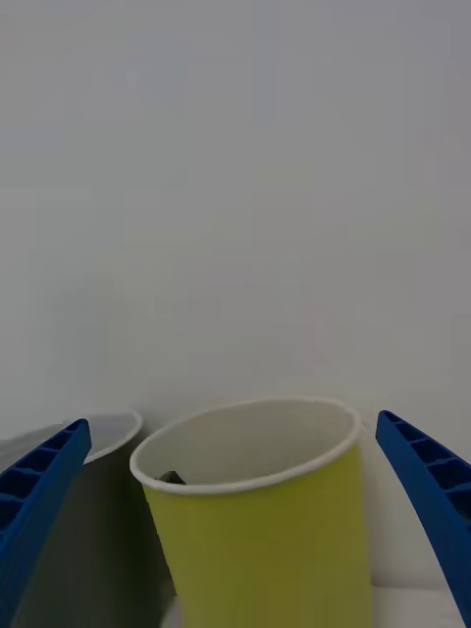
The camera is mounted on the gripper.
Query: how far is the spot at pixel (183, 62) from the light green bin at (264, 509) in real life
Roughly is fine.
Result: Estimated: 45 centimeters.
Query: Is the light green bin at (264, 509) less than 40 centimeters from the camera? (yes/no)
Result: Yes
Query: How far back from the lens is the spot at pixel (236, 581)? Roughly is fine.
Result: Approximately 27 centimeters.
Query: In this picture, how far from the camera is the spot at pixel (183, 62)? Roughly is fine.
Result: About 42 centimeters from the camera.
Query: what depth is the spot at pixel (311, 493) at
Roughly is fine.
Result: The depth is 27 centimeters.
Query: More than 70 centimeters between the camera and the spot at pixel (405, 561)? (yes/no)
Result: No
